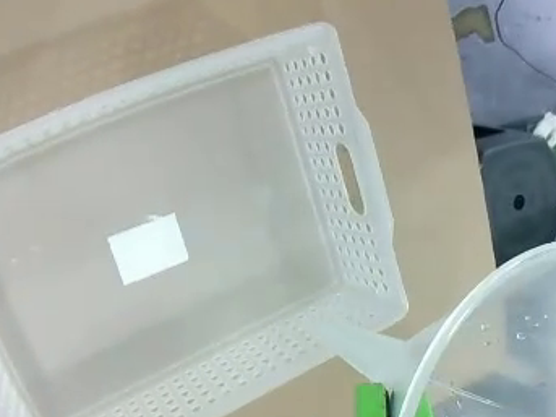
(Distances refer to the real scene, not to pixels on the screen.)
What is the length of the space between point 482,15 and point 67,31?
1.521m

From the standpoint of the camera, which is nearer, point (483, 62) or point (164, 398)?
point (164, 398)

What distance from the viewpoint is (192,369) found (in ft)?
1.404

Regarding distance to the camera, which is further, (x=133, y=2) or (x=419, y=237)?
(x=419, y=237)

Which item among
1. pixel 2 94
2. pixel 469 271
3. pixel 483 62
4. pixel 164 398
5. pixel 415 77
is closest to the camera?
pixel 2 94

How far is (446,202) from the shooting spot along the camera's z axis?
1.696 ft

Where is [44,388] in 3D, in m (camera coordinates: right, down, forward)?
(-0.173, 0.123, 0.388)

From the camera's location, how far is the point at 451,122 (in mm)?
511

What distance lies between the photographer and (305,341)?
1.366 ft

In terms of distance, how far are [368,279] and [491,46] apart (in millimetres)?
1432

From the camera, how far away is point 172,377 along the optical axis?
1.401 ft

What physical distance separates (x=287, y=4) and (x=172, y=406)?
1.001 ft

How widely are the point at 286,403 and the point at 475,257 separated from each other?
0.753 ft

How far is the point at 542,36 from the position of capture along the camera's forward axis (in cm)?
171.8

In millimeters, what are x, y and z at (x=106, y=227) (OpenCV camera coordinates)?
(-121, 11, 399)

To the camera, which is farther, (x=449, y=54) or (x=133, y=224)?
(x=449, y=54)

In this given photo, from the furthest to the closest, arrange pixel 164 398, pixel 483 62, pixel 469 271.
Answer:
1. pixel 483 62
2. pixel 469 271
3. pixel 164 398

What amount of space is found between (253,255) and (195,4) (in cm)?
19.2

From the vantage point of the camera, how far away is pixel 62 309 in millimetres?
390

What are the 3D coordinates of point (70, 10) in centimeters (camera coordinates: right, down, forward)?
(-14.4, -13.6, 37.1)

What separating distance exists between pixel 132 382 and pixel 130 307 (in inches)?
2.25

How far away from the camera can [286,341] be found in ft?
1.396

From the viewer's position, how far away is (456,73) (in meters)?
0.507
